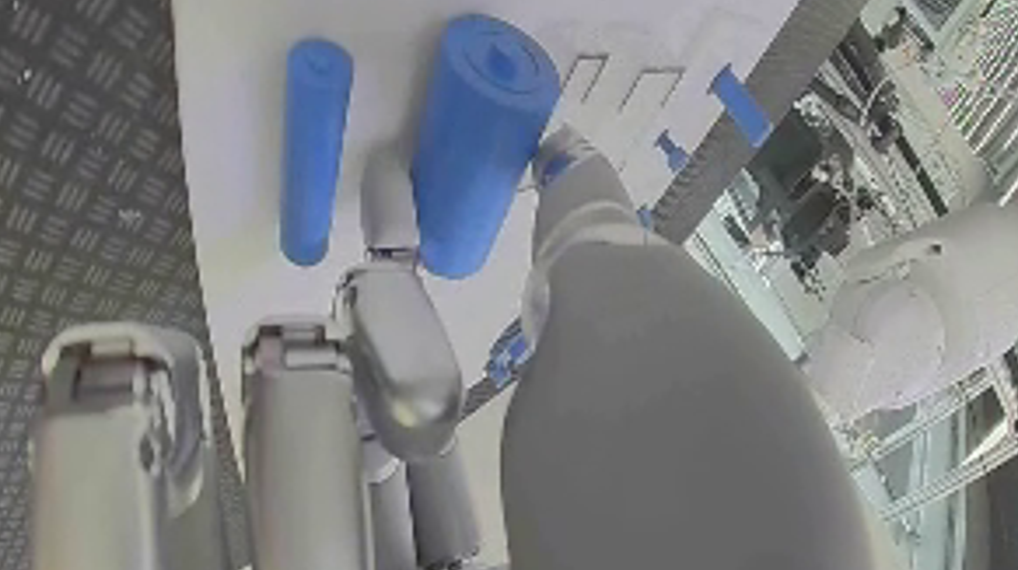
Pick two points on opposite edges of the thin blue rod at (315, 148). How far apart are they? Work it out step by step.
Physical span ≈ 4.8 cm
Opposite edges: (311, 264), (319, 40)
Span in pixels = √((319 - 311)² + (264 - 40)²) = 224 px
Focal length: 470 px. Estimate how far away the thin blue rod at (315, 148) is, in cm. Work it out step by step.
Depth = focal length × physical span / span in pixels = 470 × 4.8 / 224 = 10.1 cm
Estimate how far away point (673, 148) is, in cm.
26.9
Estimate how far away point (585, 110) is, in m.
0.168
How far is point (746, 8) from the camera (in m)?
0.234
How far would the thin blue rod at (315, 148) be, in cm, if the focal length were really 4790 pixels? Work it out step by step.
Depth = focal length × physical span / span in pixels = 4790 × 4.8 / 224 = 102.6 cm
